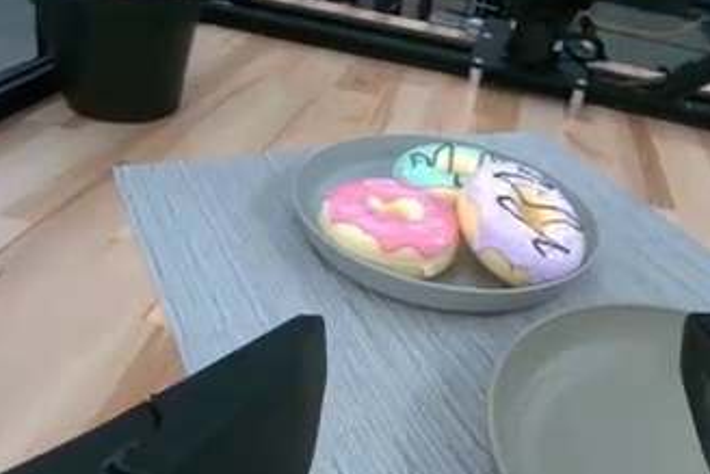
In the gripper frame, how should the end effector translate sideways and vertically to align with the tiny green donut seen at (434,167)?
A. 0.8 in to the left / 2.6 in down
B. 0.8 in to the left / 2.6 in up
A
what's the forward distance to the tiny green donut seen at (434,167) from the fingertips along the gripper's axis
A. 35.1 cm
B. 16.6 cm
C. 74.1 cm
A
